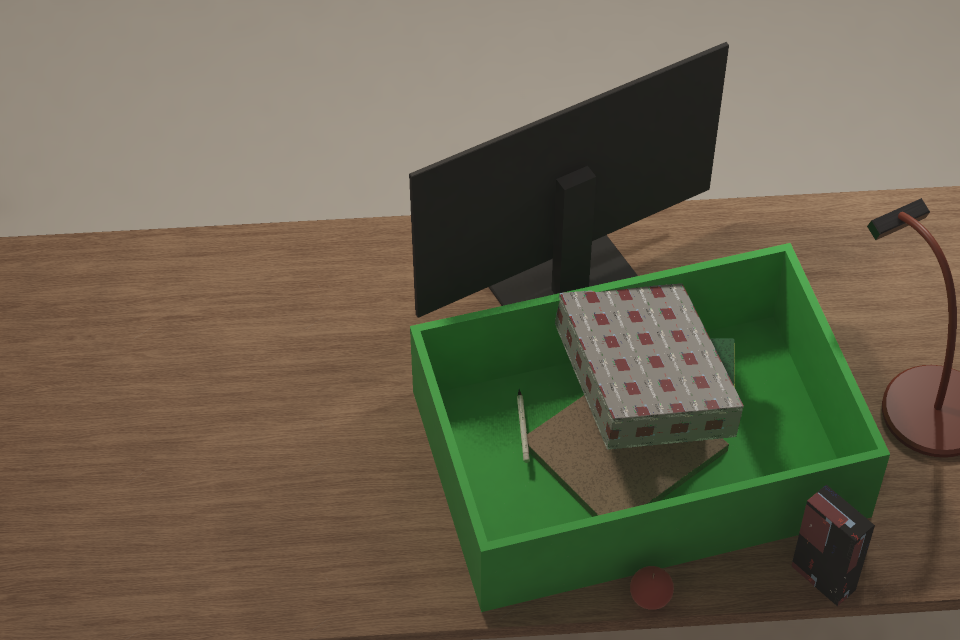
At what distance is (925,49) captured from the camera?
175.23 inches

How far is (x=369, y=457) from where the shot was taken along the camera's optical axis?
3058 millimetres

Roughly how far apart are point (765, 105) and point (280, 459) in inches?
67.83

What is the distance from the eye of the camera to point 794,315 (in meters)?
3.105

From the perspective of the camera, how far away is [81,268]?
3279mm

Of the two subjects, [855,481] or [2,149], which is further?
[2,149]

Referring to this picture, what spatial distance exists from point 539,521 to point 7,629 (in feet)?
2.568

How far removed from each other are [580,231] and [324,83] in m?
1.424

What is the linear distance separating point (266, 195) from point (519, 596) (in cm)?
154.6

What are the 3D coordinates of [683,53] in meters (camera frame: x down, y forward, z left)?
(-0.586, 4.445, -0.448)

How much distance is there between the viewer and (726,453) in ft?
10.032

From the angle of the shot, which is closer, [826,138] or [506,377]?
[506,377]

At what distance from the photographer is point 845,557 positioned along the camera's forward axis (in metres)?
2.804

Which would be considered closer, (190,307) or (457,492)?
(457,492)

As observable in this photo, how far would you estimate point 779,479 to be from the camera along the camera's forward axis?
9.292 ft

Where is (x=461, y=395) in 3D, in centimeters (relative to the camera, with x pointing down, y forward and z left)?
(11.7, 312.3, 2.9)

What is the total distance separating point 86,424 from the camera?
309.6 centimetres
